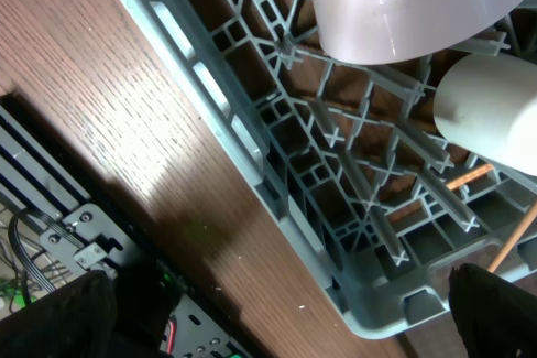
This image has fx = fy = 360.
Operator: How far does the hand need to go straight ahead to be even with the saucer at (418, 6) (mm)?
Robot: About 99mm.
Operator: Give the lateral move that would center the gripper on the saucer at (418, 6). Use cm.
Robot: 6.3cm right.
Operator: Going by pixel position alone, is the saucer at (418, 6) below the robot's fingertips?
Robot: No.
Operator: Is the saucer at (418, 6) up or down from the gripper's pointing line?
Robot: Up.
